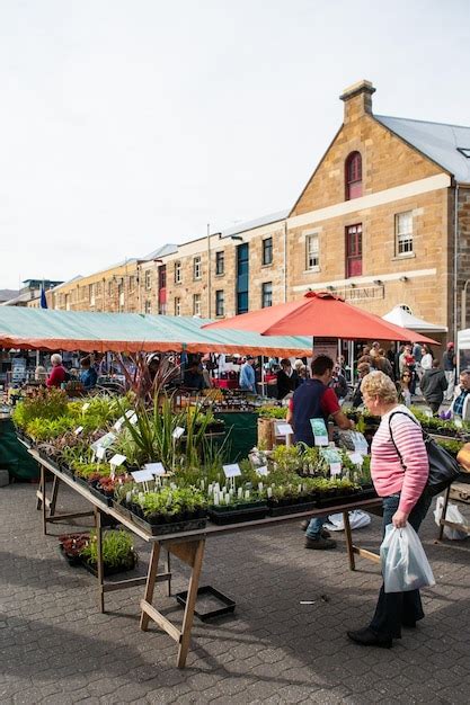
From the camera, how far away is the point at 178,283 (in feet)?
129

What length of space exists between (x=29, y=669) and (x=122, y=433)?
76.7 inches

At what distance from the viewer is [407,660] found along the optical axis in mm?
3592

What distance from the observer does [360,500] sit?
439cm

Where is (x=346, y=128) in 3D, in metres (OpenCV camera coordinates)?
(4.62, -9.25, 24.59)

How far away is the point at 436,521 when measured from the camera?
612cm

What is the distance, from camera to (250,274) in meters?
31.8

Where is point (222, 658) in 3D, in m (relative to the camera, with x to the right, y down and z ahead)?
(-0.08, 1.87, 3.64)

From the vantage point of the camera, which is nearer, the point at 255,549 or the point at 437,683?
the point at 437,683

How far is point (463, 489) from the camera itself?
5.75m

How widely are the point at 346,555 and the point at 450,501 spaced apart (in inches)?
79.2

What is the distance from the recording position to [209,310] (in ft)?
118

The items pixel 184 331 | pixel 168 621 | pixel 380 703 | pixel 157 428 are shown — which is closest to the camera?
pixel 380 703

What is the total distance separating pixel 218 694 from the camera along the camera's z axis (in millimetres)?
3258

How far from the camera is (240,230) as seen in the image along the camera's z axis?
34625 mm

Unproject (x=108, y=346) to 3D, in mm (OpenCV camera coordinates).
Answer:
(-2598, -128, 12234)

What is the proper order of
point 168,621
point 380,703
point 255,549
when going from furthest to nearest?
point 255,549 → point 168,621 → point 380,703

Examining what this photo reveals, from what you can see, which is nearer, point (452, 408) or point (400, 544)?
point (400, 544)

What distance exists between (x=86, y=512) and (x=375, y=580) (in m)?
2.73

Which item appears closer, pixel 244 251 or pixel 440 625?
pixel 440 625

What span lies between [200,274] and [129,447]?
109 feet

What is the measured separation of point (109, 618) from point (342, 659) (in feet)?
5.33

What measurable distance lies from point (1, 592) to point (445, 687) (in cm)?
322
